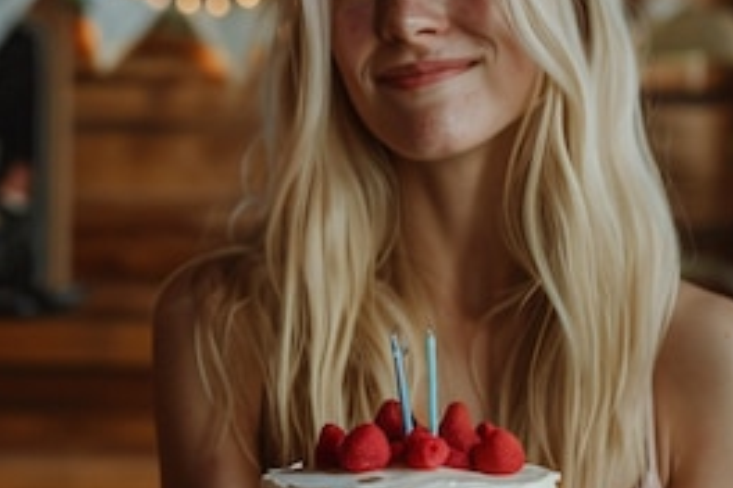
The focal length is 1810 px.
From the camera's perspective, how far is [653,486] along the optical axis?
1545mm

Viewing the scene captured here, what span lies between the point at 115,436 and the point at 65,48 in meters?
1.13

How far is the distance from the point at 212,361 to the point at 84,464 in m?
3.60

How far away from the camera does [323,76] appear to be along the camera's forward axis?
155 centimetres

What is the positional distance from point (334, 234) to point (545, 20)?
26 centimetres

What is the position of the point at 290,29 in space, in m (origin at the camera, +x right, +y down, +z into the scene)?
(-0.07, -0.19, 1.57)

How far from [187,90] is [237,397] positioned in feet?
12.4

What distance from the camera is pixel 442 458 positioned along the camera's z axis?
1433mm

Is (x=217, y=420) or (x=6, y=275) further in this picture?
(x=6, y=275)

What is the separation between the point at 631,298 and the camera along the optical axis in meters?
1.55

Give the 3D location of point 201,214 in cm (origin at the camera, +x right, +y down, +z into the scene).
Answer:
(-48, -8, 526)

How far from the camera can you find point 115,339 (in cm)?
498

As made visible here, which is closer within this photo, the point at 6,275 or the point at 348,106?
the point at 348,106

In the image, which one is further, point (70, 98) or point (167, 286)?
point (70, 98)

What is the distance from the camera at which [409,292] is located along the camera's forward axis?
1606 millimetres

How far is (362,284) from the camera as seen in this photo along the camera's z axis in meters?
1.57

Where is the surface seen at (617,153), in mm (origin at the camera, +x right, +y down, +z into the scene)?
(214, -78, 1582)

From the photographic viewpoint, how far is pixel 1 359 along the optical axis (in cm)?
497

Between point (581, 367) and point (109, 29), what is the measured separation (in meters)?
3.56

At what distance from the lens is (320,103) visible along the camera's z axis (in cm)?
155

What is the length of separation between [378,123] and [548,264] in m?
0.20
